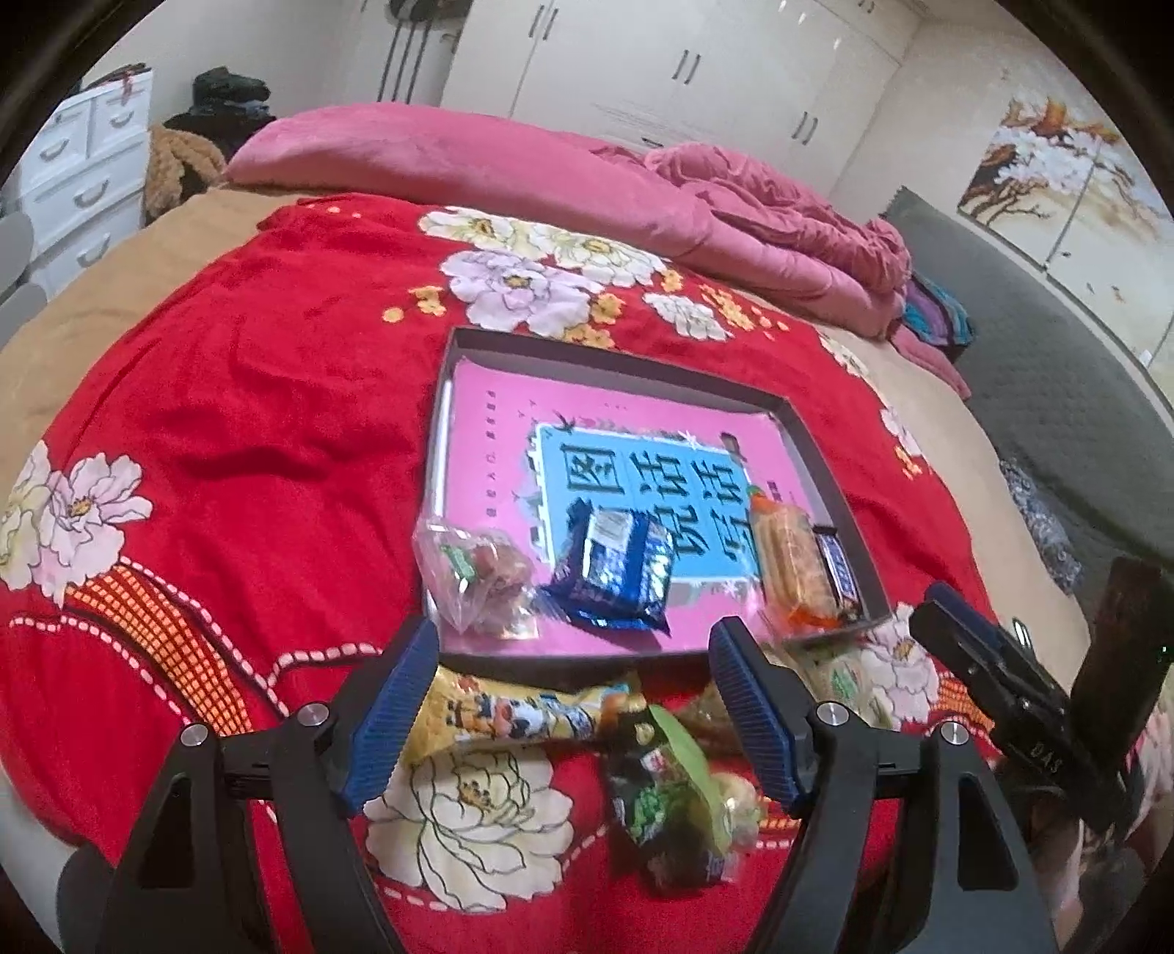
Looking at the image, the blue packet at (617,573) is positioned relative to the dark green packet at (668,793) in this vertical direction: up.
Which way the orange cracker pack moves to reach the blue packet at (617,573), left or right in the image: left.
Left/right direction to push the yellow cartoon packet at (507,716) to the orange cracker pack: right.
